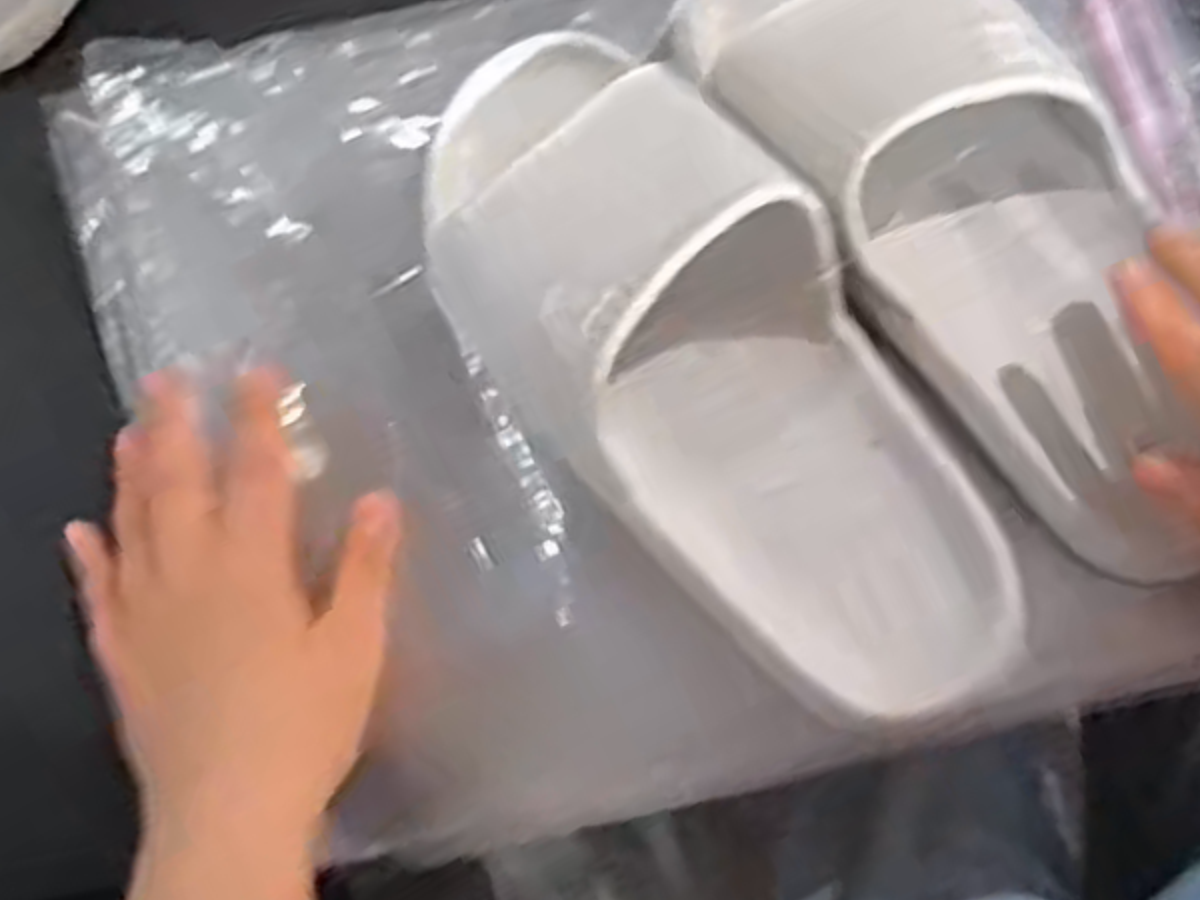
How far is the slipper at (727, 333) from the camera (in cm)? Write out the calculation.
Opposite edges: (459, 87), (1020, 666)
Actual size parallel to the image plane ~ 25.7 cm
Size in pixels = sqrt((1020 - 459)**2 + (666 - 87)**2) = 806 px
Focal length ~ 1260 px
Distance from the camera = focal length * actual size / size in pixels = 1260 * 25.7 / 806 = 40.2 cm
